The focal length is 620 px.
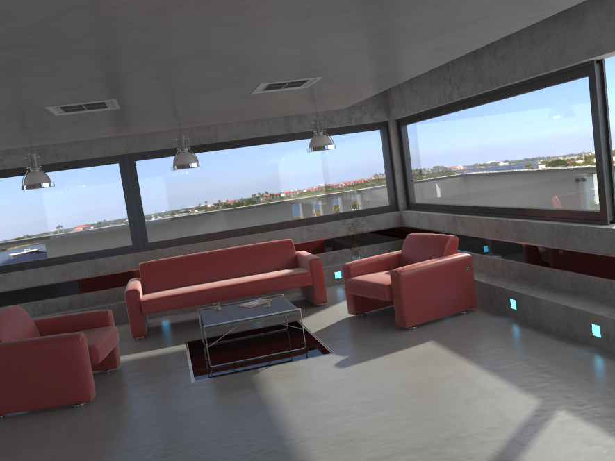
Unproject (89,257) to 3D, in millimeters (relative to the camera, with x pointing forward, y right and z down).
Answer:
(9200, -3272, 413)

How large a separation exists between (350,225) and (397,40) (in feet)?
19.3

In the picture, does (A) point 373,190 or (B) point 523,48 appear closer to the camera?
(B) point 523,48

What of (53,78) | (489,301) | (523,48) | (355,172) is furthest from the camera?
(355,172)

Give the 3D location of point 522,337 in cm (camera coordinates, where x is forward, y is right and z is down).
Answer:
(588, 204, 101)

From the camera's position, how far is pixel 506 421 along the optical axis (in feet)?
13.6

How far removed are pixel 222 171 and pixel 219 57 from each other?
5720 mm

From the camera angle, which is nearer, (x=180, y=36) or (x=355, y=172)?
(x=180, y=36)

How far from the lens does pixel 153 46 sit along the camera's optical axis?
3451 millimetres

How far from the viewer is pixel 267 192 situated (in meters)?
9.85

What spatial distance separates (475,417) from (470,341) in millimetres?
1772

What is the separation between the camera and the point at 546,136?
21.3 feet

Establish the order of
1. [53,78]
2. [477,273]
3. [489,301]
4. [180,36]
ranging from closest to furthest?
[180,36] < [53,78] < [489,301] < [477,273]

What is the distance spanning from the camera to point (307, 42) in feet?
12.8

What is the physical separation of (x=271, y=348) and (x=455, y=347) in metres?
1.97

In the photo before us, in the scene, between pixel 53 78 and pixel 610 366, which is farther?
pixel 610 366

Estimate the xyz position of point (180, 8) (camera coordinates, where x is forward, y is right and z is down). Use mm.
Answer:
(2794, -577, -1006)

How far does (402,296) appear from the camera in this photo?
6531mm

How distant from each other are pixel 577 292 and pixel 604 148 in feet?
4.64

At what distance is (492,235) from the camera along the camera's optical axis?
750 cm

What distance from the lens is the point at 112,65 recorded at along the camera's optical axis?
3785mm

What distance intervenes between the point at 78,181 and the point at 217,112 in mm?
3207

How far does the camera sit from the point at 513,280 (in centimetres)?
700
